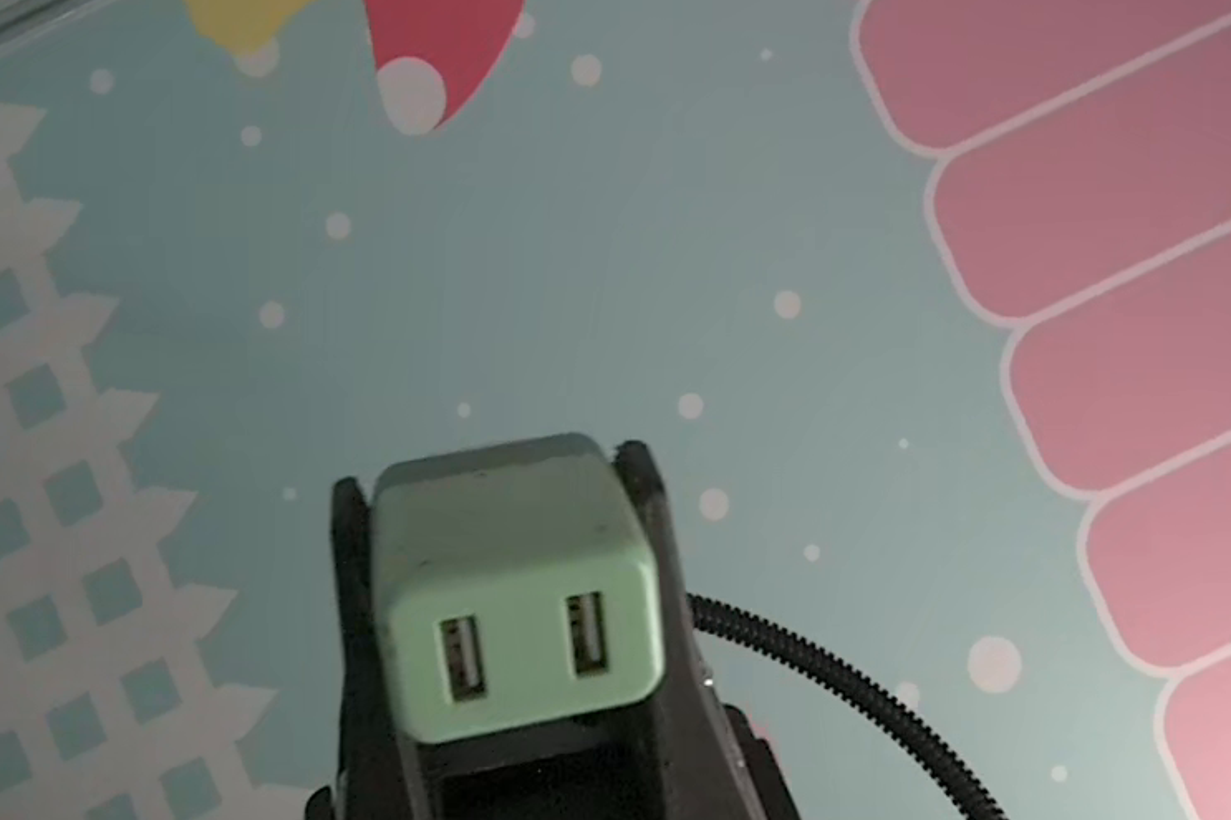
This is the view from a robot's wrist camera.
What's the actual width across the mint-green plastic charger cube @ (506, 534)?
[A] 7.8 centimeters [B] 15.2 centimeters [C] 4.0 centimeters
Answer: [C]
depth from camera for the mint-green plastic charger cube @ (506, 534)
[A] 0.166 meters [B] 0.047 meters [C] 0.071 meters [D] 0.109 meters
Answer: [A]
